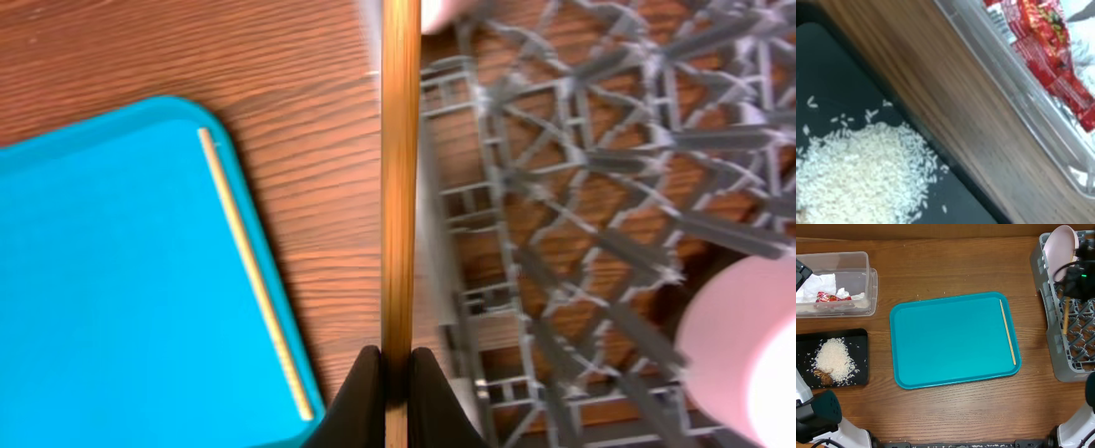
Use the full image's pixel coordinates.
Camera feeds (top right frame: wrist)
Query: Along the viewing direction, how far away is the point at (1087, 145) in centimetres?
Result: About 32.3 cm.
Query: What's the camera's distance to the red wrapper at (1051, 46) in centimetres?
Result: About 36.8 cm.
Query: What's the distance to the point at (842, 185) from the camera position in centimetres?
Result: About 39.9 cm.
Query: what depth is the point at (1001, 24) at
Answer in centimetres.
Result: About 37.4 cm.
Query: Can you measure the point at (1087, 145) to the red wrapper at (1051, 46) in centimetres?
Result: About 8.8 cm.
